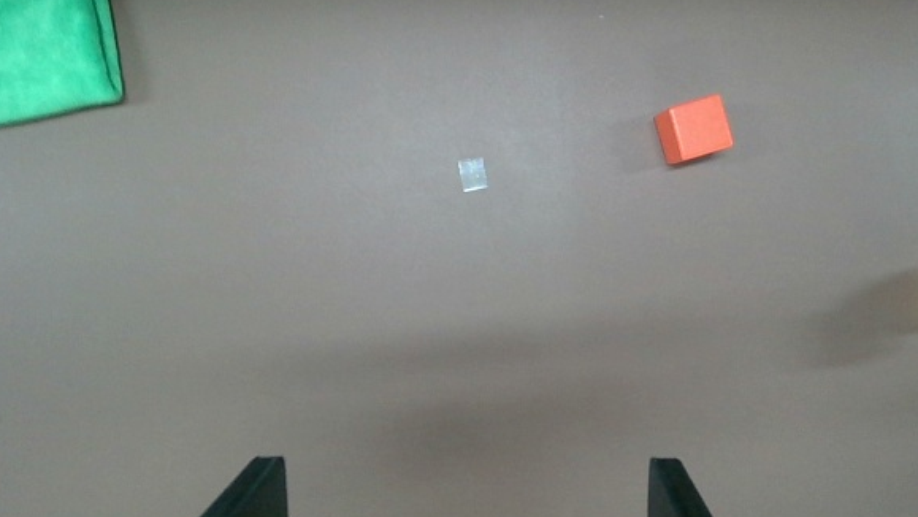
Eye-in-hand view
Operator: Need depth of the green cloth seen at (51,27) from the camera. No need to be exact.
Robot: 55 cm.
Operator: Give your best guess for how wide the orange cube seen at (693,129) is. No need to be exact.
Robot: I'd say 7 cm.
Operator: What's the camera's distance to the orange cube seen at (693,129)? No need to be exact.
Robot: I'd estimate 56 cm.
